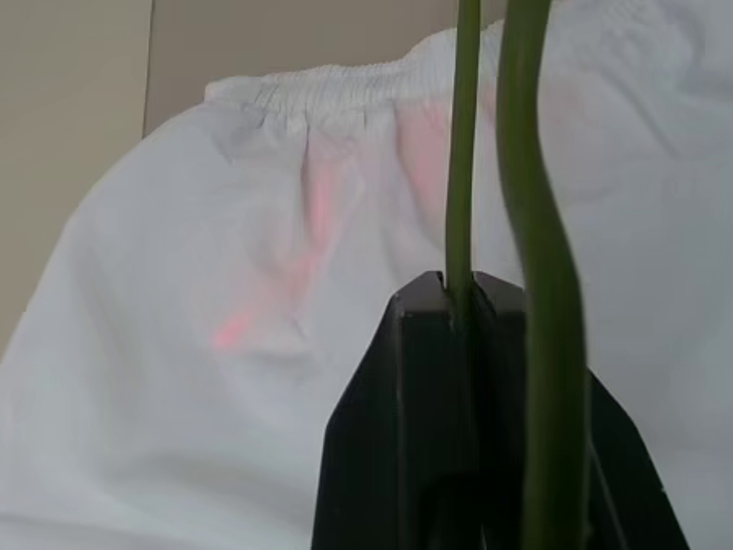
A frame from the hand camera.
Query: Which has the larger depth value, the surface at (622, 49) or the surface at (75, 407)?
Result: The surface at (75, 407).
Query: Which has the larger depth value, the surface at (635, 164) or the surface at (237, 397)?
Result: The surface at (237, 397).
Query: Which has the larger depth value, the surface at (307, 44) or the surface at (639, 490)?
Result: The surface at (307, 44).
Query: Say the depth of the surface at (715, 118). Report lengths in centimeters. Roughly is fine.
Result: Around 22 centimetres.
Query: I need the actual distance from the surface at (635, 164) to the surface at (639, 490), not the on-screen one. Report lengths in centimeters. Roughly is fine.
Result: Around 19 centimetres.
